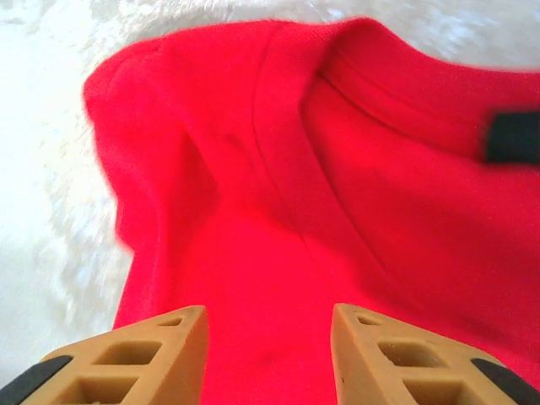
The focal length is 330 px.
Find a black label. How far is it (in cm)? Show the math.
Position in the image: (511, 137)
Endpoints: (510, 110), (510, 164)
Apparent size = 164 − 110 = 54 px
True size ≈ 1.8 cm
Distance from the camera = focal length × true size ÷ apparent size = 330 × 1.8 ÷ 54 = 11.0 cm
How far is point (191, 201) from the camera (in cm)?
14.4
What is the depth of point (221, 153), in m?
0.134
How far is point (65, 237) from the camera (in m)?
0.183
